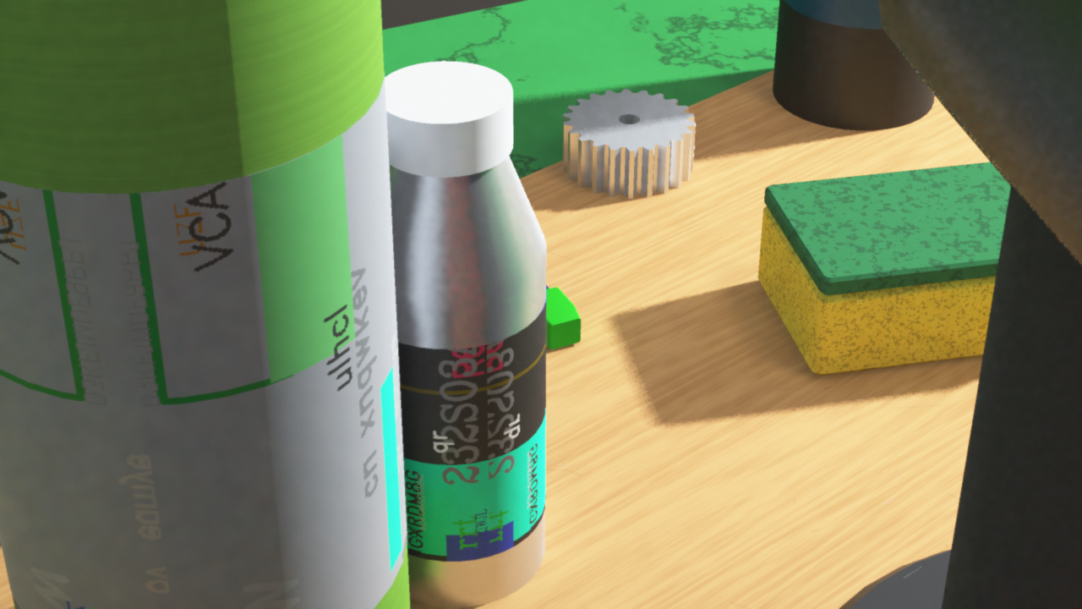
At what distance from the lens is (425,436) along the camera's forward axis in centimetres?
42.5

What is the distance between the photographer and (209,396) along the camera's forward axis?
0.339 metres

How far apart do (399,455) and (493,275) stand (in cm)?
4.5

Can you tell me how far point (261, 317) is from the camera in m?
0.335

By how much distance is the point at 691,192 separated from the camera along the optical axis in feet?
2.053

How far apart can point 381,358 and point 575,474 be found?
139mm

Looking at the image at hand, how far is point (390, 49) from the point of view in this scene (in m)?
0.721

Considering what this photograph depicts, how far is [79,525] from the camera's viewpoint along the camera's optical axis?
1.171 ft

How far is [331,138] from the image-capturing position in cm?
32.9

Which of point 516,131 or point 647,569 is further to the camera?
point 516,131

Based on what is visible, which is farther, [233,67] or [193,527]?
[193,527]

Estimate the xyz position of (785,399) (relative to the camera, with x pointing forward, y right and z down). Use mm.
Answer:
(526, 70, 27)

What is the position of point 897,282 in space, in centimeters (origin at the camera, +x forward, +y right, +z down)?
(52.1, 10.1, -0.6)

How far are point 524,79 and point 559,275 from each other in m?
0.142

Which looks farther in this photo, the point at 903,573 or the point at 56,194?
the point at 903,573

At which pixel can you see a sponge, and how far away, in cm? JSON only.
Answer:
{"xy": [885, 264], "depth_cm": 52.2}

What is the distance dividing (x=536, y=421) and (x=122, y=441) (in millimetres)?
122

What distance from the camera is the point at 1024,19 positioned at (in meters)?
0.268

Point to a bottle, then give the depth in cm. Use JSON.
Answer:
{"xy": [467, 336], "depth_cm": 40.9}
